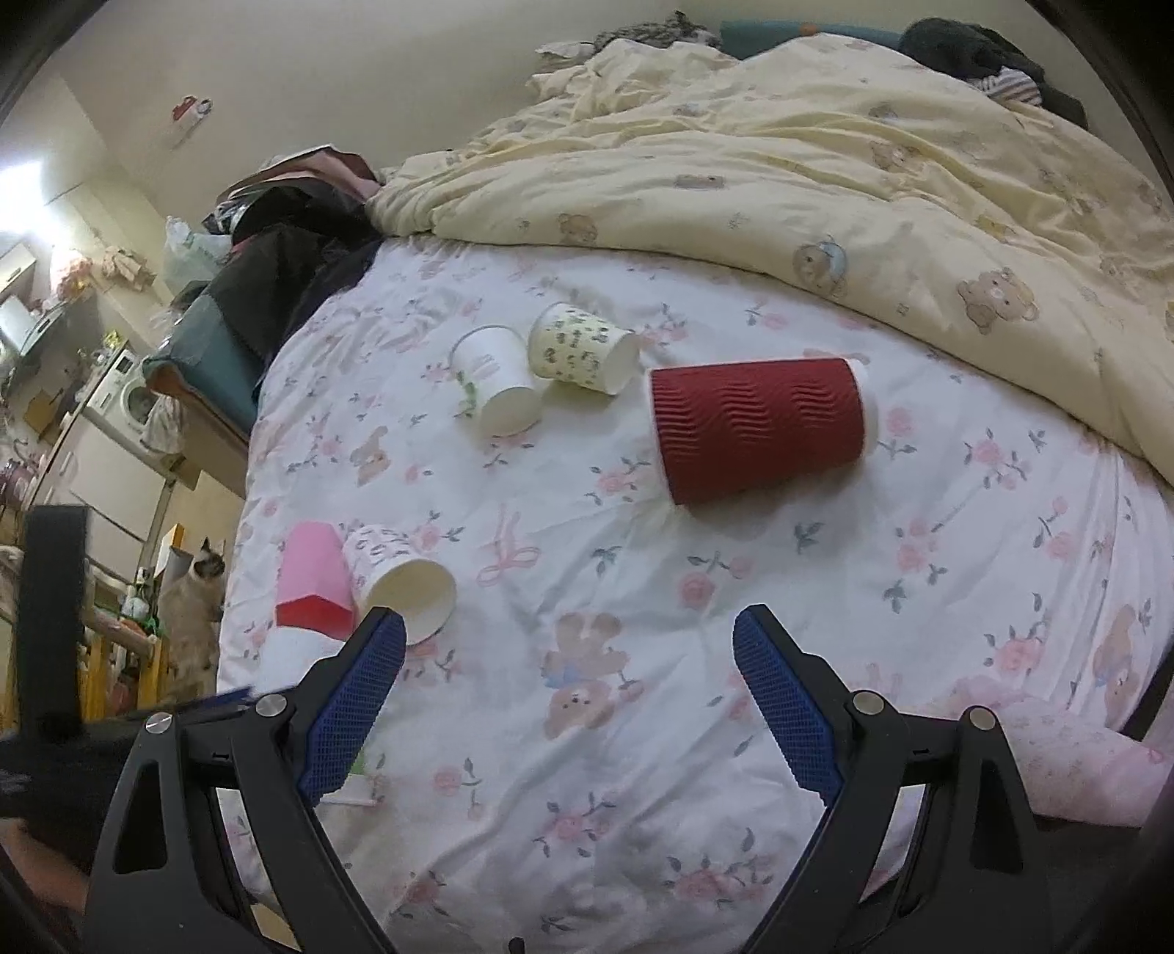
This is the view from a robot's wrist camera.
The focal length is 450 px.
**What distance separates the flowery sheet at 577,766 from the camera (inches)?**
8.3 inches.

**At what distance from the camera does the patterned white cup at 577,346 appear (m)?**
0.335 metres.

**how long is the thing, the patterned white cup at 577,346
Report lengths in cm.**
9.1 centimetres.

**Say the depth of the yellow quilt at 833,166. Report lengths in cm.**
34.3 centimetres.

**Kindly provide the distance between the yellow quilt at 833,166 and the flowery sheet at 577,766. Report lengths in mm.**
602 millimetres.

